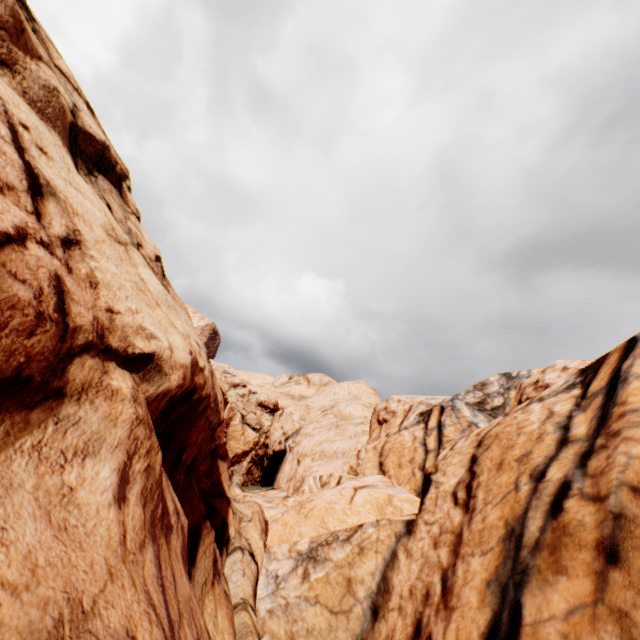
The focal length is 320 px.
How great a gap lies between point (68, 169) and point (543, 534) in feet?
37.8

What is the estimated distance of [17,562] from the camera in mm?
2355

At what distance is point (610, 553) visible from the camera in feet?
15.5

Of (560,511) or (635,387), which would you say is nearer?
(560,511)

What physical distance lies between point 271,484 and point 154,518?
36.6 metres

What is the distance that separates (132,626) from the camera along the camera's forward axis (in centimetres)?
303

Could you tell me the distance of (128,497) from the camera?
13.4 feet

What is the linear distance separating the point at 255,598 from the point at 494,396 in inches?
688

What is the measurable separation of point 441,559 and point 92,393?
33.9 feet

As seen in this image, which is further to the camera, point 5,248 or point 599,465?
point 599,465

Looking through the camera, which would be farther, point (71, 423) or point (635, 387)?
point (635, 387)

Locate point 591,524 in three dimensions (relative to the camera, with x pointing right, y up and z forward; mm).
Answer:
(4554, -3430, 5367)

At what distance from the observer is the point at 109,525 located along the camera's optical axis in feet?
11.7

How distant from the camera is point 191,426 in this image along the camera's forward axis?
26.2 feet

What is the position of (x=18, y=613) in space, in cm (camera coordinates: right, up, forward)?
(-204, -198, 216)

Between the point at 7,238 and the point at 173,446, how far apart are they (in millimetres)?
5708

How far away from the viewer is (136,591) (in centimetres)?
340

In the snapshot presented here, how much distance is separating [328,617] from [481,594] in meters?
6.68

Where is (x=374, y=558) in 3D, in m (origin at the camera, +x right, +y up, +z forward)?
(1.97, -8.62, 11.57)

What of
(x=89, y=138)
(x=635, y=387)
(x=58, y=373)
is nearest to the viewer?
(x=58, y=373)

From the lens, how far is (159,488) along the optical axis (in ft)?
16.0

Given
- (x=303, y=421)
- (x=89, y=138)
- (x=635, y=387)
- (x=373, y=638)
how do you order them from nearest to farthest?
(x=635, y=387) < (x=89, y=138) < (x=373, y=638) < (x=303, y=421)

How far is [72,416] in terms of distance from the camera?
370 centimetres
